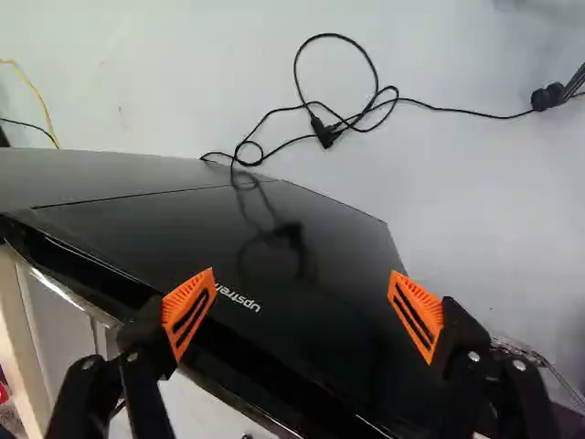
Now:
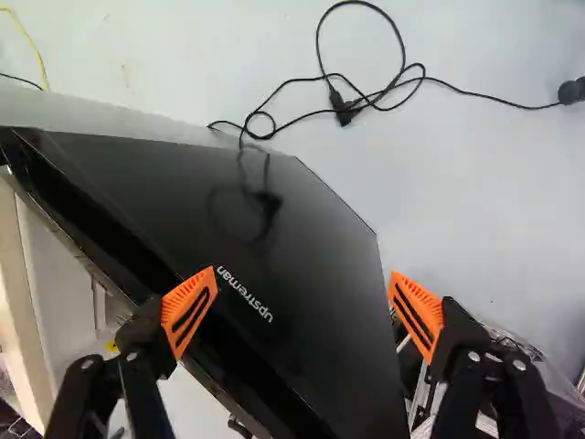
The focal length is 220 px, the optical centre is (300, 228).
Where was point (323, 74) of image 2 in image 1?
[303, 103]
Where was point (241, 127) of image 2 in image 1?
[232, 156]
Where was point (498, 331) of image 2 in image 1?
[500, 339]
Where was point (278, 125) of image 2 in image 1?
[266, 152]
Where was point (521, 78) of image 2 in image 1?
[493, 90]
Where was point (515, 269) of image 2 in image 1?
[511, 275]
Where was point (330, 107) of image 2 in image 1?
[312, 132]
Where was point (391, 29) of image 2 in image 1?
[363, 58]
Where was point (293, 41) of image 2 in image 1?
[273, 75]
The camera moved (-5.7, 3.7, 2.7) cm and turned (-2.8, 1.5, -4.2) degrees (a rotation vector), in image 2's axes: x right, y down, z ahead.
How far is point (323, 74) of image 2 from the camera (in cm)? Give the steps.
Match in image 1: (303, 103)
Lens distortion: small
Corrected for the turn = (303, 103) rotated by (2.8, -1.5, 4.2) degrees = (307, 89)
Disparity in x = 307 − 323 = -16 px
Pixels from centre = 307 − 300 = 7 px
Depth = (focal length × move right − pixels from centre × move ahead) ÷ disparity = (220 × (-5.7) − 7 × 2.7) ÷ (-16) = (-1254 − 18.9) ÷ (-16) = -1272.9 ÷ (-16) = 79.6 cm
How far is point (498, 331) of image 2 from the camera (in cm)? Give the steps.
Match in image 1: (500, 339)
Lens distortion: small
Corrected for the turn = (500, 339) rotated by (2.8, -1.5, 4.2) degrees = (477, 337)
Disparity in x = 477 − 498 = -21 px
Pixels from centre = 477 − 300 = 177 px
Depth = (focal length × move right − pixels from centre × move ahead) ÷ disparity = (220 × (-5.7) − 177 × 2.7) ÷ (-21) = (-1254 − 477.9) ÷ (-21) = -1731.9 ÷ (-21) = 82.5 cm
